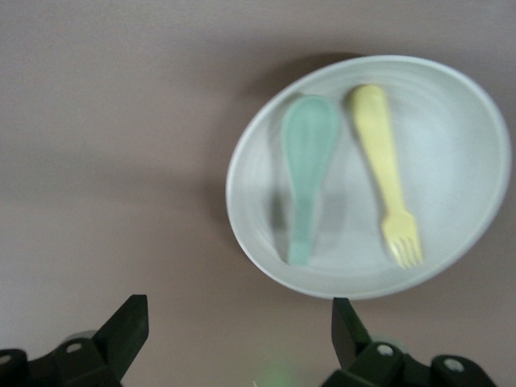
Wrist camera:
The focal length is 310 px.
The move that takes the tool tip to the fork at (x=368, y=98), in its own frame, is 8.3 cm to the right, 12.4 cm up and 5.8 cm forward.
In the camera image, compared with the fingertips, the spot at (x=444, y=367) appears lower.
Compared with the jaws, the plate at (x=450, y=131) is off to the right.
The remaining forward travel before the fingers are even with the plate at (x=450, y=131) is 7.0 cm.
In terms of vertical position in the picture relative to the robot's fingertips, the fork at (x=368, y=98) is further up.
